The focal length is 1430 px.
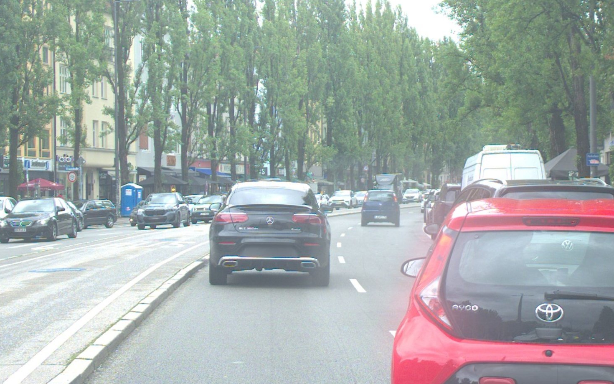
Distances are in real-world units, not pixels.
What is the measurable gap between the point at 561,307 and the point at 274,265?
14109mm

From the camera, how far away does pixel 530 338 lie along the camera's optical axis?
6944 millimetres

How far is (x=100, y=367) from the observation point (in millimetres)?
11388

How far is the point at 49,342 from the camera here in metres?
13.0

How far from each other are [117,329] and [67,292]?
16.5 ft

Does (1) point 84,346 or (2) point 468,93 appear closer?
(1) point 84,346

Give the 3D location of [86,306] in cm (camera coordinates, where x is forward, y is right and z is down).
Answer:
(1704, -262, 136)

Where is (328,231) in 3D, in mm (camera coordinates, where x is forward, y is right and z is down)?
(21064, 313, 573)

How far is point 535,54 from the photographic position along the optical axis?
5051cm

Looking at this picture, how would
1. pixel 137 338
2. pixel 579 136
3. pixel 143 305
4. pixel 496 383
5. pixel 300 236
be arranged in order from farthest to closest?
pixel 579 136, pixel 300 236, pixel 143 305, pixel 137 338, pixel 496 383

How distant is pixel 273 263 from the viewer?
69.1ft

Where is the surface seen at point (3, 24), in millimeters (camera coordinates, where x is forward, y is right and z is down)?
(73580, -15602, -8571)

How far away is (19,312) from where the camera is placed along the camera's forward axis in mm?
16200

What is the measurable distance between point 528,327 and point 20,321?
923 cm

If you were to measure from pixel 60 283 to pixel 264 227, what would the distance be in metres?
3.12

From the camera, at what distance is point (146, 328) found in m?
14.9

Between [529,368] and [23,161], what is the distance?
7388 cm

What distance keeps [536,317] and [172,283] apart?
46.8 feet

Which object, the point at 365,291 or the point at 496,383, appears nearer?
the point at 496,383

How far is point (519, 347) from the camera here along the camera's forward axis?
23.2ft

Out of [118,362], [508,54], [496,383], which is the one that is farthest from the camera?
[508,54]

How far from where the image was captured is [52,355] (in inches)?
468
